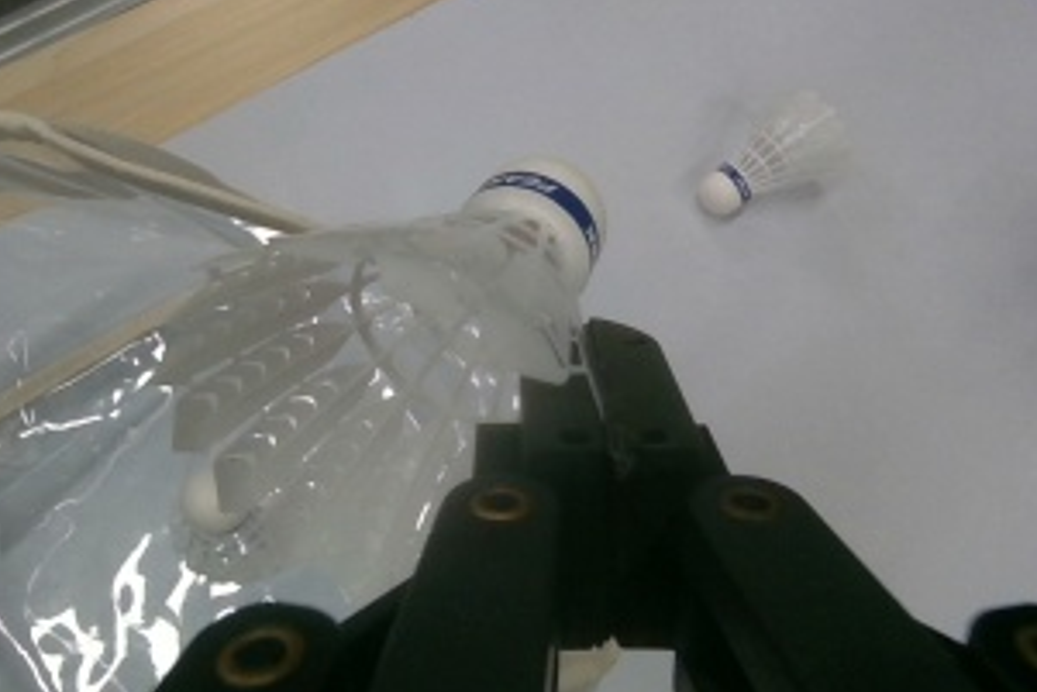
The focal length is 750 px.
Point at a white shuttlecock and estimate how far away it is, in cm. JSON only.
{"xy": [790, 153], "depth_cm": 41.5}
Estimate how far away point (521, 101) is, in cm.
44.2
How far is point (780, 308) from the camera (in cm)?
43.0
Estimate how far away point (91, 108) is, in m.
0.42
